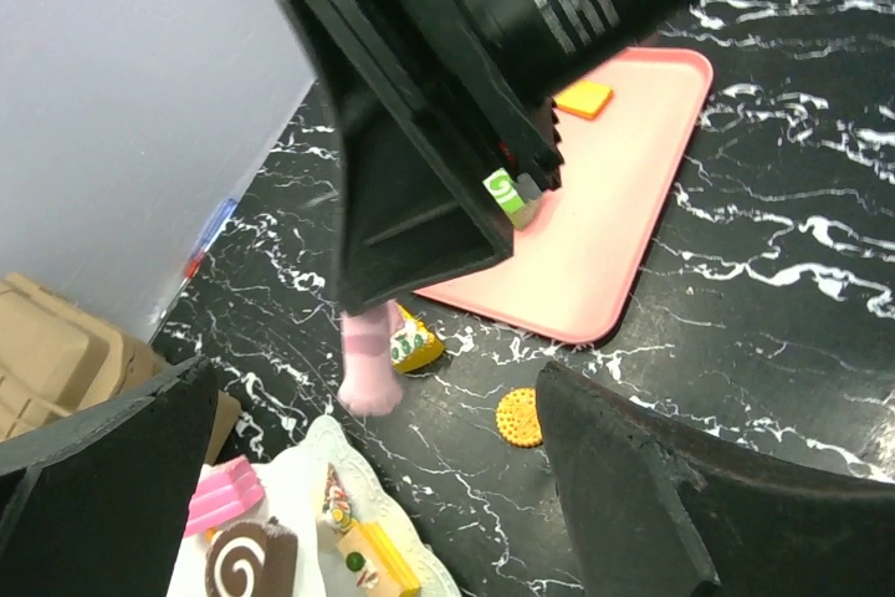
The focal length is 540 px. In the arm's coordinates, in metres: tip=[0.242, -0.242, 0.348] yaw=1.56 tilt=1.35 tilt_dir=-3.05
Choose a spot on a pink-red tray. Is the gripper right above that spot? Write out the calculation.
Pink-red tray: at (556, 291)
Where the gripper would land: (548, 495)
Error right in the picture ≈ 0.029 m
Error up in the picture ≈ 0.170 m
Picture right, in the arm's axes = (cos(yaw), sin(yaw)) = (cos(1.56), sin(1.56)) = (0.011, 1.000)
Picture up, in the arm's axes = (-sin(yaw), cos(yaw)) = (-1.000, 0.011)
Move = error right × picture right + error up × picture up = 0.029 × (0.011, 1.000) + 0.170 × (-1.000, 0.011) = (-0.170, 0.031) m
Target = tip + move = (0.242, -0.242) + (-0.170, 0.031) = (0.072, -0.211) m
Length of the move = √((-0.170)² + 0.031²) = 0.173 m
Lined up (within 0.02 m)? 0.173 ≥ 0.02, so no
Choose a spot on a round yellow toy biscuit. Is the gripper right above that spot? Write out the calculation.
Round yellow toy biscuit: at (515, 411)
Where the gripper would land: (548, 495)
Error right in the picture ≈ -0.017 m
Error up in the picture ≈ 0.067 m
Picture right, in the arm's axes = (cos(yaw), sin(yaw)) = (cos(1.56), sin(1.56)) = (0.011, 1.000)
Picture up, in the arm's axes = (-sin(yaw), cos(yaw)) = (-1.000, 0.011)
Move = error right × picture right + error up × picture up = -0.017 × (0.011, 1.000) + 0.067 × (-1.000, 0.011) = (-0.067, -0.016) m
Target = tip + move = (0.242, -0.242) + (-0.067, -0.016) = (0.175, -0.258) m
Length of the move = √((-0.067)² + (-0.016)²) = 0.069 m
Lined up (within 0.02 m)? 0.069 ≥ 0.02, so no
